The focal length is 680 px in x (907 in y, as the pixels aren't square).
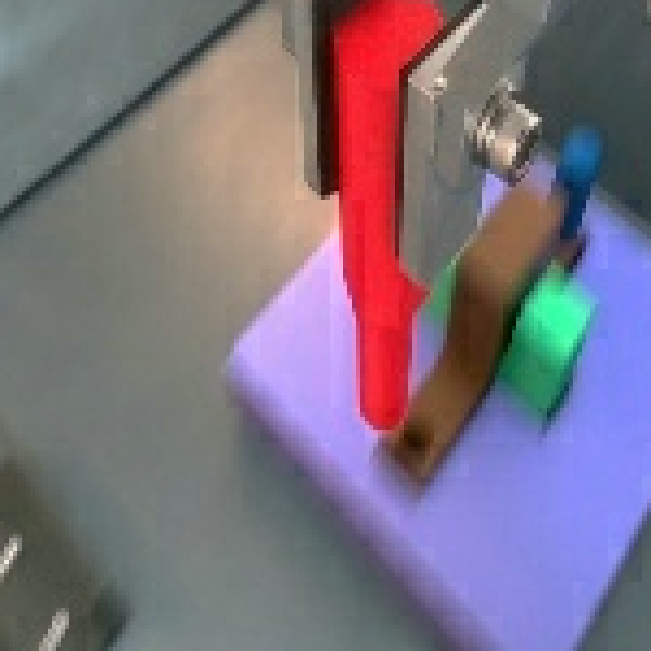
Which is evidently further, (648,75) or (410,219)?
(648,75)

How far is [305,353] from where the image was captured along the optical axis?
41.4cm

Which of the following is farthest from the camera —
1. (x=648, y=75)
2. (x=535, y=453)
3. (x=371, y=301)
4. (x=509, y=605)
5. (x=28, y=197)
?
(x=28, y=197)

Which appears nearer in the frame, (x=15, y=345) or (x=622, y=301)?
(x=622, y=301)

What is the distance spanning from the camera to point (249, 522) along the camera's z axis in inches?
16.74

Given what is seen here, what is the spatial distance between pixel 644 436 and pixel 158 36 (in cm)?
46.0

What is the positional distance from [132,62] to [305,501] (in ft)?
1.096

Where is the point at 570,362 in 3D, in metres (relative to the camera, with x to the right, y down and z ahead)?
(0.137, 0.015, 0.371)

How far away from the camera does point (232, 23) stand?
0.633 m

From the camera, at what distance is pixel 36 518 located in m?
0.398

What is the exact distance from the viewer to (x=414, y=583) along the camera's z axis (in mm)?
378

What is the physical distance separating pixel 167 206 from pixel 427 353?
241 millimetres

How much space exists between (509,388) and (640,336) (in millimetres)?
91

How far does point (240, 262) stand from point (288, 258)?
3.6 centimetres

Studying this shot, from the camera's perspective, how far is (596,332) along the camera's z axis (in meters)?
0.415

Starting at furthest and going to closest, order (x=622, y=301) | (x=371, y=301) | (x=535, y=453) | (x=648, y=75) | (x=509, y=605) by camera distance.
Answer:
(x=648, y=75)
(x=622, y=301)
(x=535, y=453)
(x=509, y=605)
(x=371, y=301)

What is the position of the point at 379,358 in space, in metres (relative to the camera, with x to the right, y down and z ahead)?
(0.014, 0.006, 0.176)

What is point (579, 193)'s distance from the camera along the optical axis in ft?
1.316

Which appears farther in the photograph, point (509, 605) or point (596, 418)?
point (596, 418)

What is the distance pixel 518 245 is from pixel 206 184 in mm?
287

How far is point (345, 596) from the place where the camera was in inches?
15.88

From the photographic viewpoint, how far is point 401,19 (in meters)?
0.135

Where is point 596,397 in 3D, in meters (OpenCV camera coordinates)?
(0.162, 0.032, 0.396)
